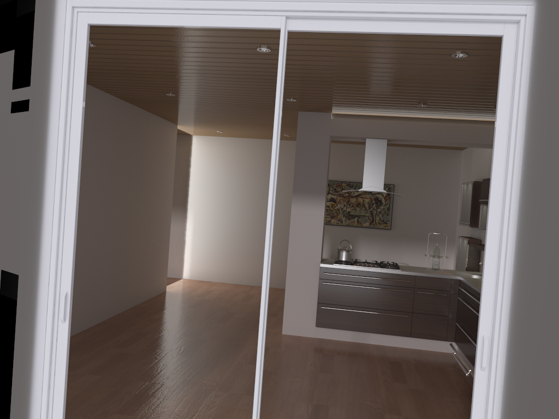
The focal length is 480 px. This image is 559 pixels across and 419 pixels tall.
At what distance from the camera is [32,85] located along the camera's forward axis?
2554 mm

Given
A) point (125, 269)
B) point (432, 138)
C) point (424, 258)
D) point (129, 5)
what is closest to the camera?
point (129, 5)

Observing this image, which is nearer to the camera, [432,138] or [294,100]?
[294,100]

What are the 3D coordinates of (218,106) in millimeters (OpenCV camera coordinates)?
(-743, -1252, 5857)

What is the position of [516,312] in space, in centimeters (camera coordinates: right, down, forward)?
(109, 47, 222)

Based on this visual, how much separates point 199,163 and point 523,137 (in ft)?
24.0

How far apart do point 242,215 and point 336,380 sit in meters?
4.85

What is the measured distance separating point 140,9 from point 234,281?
6.90 meters

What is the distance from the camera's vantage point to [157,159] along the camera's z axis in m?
7.13

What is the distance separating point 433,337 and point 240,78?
3.59m

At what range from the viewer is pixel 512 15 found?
223cm

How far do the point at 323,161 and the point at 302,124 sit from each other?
519mm

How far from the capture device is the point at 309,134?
5.80 metres

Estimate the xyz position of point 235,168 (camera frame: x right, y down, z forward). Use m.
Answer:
(-0.81, -0.76, 8.94)

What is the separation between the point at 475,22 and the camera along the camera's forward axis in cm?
229

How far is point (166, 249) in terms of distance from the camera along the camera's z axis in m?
7.77

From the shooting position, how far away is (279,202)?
8827mm

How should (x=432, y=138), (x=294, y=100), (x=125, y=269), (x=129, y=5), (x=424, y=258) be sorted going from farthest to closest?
1. (x=424, y=258)
2. (x=125, y=269)
3. (x=432, y=138)
4. (x=294, y=100)
5. (x=129, y=5)

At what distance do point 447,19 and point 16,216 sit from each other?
2.40 metres

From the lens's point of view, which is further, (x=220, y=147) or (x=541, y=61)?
(x=220, y=147)

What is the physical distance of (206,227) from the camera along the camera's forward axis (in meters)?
9.03

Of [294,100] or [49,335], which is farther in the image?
[294,100]

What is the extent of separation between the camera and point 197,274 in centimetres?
906
